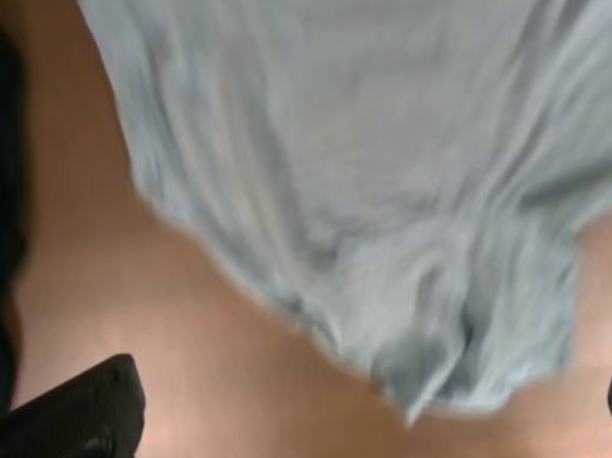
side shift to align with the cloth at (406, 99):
0.016 meters right.
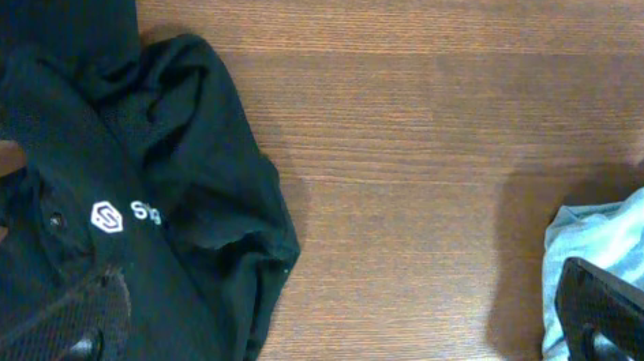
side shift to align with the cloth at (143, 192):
0.133 meters left.
